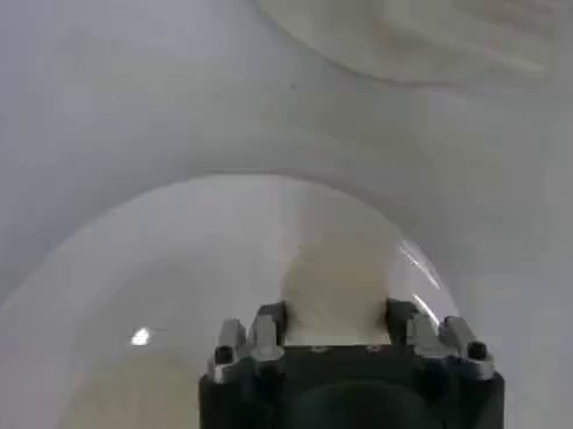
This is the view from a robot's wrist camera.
depth from camera for the bun at (334, 274)
In mm, please.
Answer:
252 mm
Tell me the distance from the viewpoint to the spot at pixel (532, 279). In mm, please.
Answer:
292 mm
the depth at the spot at pixel (156, 215) in mm?
Answer:
231 mm
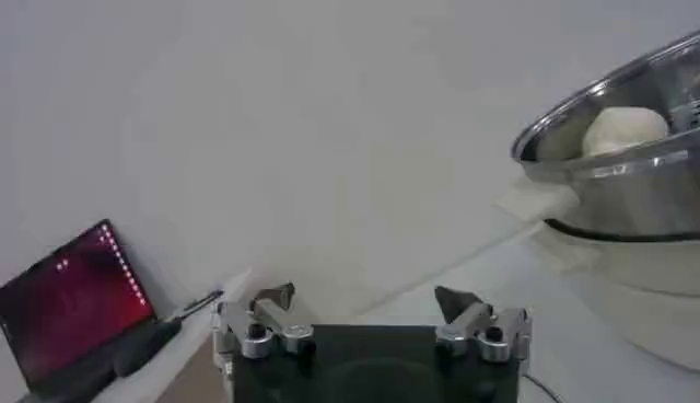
depth from camera for the steamer at (623, 186)
In mm, please.
Answer:
255 mm
Tell me the distance from the viewpoint to the laptop at (70, 301). In mm, please.
Answer:
838 mm
the depth at the spot at pixel (660, 65) in mm?
Answer:
405 mm
